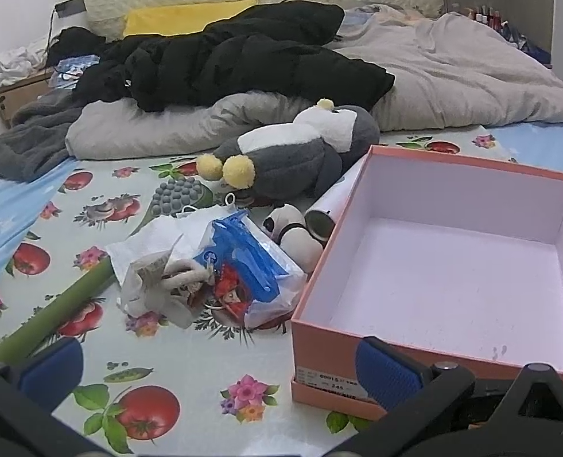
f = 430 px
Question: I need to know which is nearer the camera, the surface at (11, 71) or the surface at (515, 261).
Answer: the surface at (515, 261)

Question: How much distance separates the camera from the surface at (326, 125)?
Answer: 70.1 centimetres

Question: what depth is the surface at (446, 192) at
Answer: 58.0 centimetres

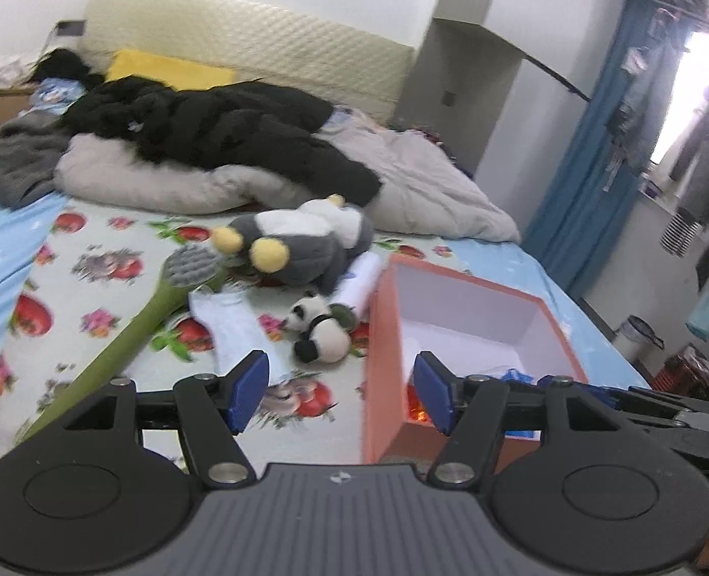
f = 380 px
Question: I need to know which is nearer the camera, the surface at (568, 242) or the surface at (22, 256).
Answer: the surface at (22, 256)

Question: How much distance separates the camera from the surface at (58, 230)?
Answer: 52.1 centimetres

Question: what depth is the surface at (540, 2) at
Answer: 144.1 centimetres

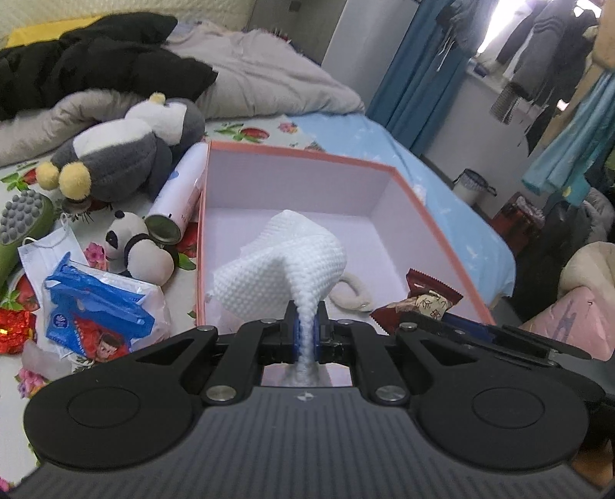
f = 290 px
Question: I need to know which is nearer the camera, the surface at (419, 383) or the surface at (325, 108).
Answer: the surface at (419, 383)

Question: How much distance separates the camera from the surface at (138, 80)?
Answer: 42.7 centimetres

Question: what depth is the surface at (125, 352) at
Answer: 23.3 centimetres

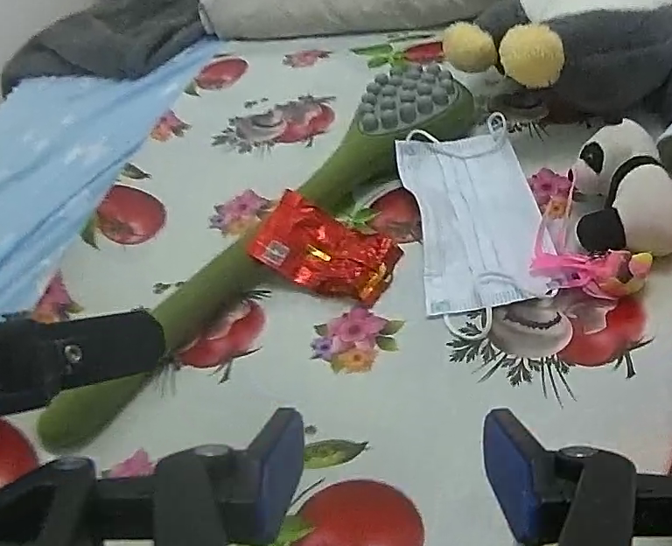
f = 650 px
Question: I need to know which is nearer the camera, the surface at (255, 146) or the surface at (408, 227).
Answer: the surface at (408, 227)

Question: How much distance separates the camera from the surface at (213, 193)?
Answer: 57.7 centimetres

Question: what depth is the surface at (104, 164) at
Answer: 65.9 centimetres

